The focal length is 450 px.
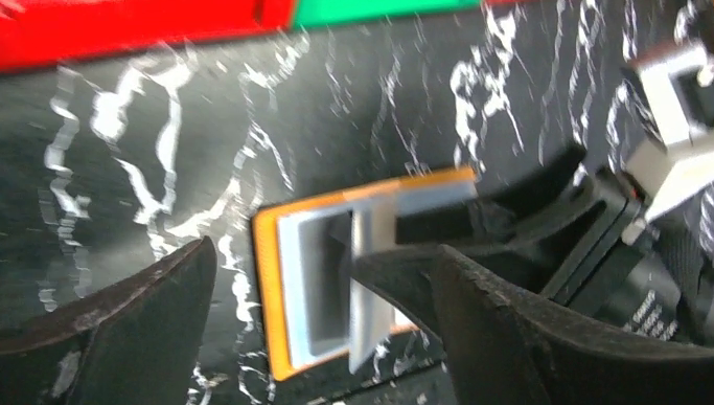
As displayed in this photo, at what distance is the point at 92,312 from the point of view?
0.268 feet

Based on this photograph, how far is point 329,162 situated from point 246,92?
64 mm

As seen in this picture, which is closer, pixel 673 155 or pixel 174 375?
pixel 174 375

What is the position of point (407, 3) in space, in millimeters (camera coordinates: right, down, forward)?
(25, -101, 229)

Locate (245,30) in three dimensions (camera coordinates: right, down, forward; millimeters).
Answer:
(-49, -75, 192)

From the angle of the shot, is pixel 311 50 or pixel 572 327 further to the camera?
pixel 311 50

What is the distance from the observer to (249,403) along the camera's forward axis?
26.7cm

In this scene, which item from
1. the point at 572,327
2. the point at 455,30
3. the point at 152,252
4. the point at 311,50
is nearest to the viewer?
the point at 572,327

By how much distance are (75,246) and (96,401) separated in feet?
0.51

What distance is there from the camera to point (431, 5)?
24.0 centimetres

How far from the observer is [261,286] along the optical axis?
25.2cm

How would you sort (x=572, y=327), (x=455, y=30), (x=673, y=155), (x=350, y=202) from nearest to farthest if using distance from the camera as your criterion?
(x=572, y=327)
(x=673, y=155)
(x=350, y=202)
(x=455, y=30)

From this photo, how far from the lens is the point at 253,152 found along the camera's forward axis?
23.7 cm

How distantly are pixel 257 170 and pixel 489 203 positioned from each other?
5.19 inches

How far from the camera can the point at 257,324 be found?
0.26m

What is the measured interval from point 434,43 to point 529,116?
0.11m

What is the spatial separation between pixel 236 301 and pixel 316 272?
0.05 meters

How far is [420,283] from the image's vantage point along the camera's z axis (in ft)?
0.74

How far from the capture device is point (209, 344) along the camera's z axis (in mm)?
245

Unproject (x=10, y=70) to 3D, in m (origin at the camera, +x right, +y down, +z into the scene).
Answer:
(-0.141, -0.054, 0.172)

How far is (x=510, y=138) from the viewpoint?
1.129 ft

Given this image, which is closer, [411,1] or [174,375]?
[174,375]

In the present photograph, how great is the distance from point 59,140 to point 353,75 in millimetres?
155
